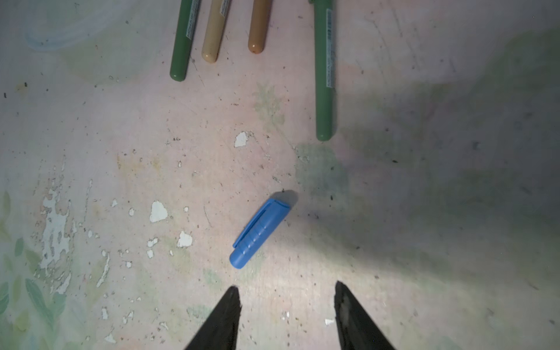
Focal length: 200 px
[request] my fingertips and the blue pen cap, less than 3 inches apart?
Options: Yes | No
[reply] Yes
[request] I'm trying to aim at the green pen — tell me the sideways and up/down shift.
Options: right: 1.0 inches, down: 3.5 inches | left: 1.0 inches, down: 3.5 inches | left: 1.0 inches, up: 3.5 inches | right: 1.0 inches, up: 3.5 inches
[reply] right: 1.0 inches, up: 3.5 inches
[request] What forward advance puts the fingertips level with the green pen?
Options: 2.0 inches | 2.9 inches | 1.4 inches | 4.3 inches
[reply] 2.9 inches
